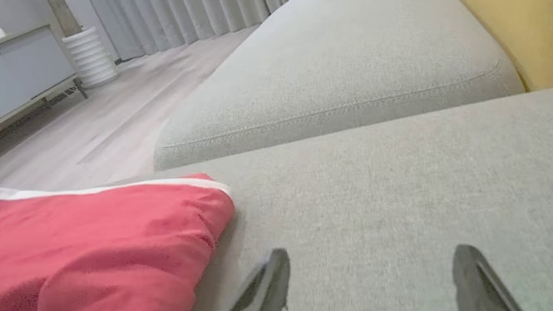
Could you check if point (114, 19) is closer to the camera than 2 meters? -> no
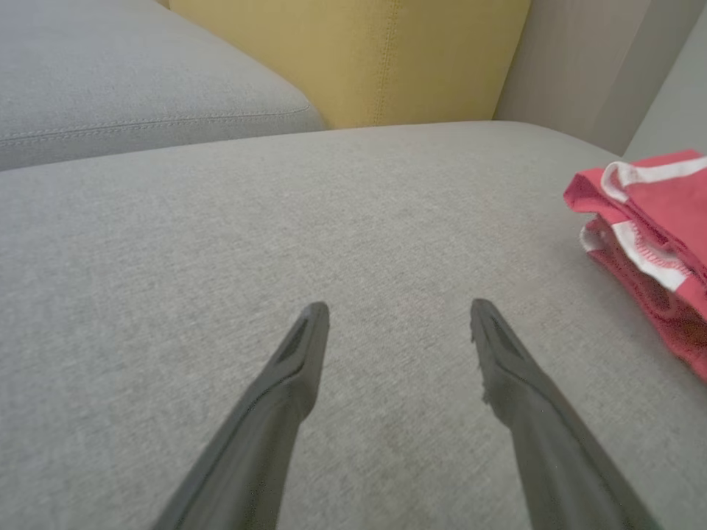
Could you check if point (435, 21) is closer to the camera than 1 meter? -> yes
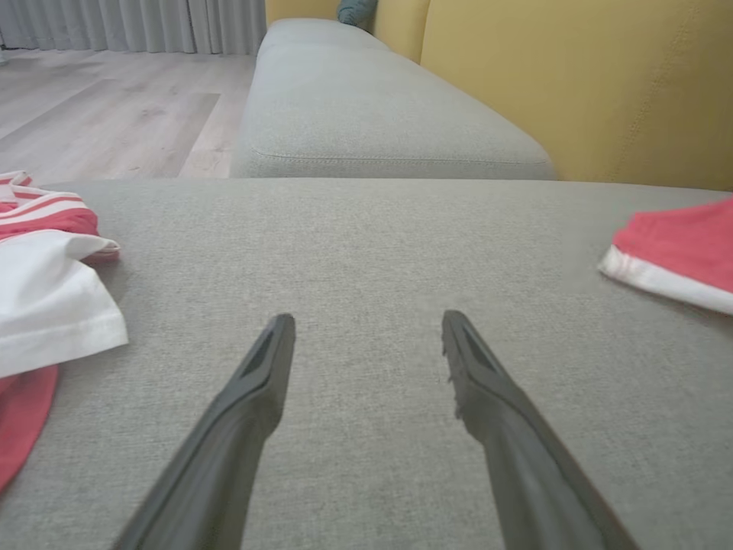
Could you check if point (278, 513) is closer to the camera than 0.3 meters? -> yes
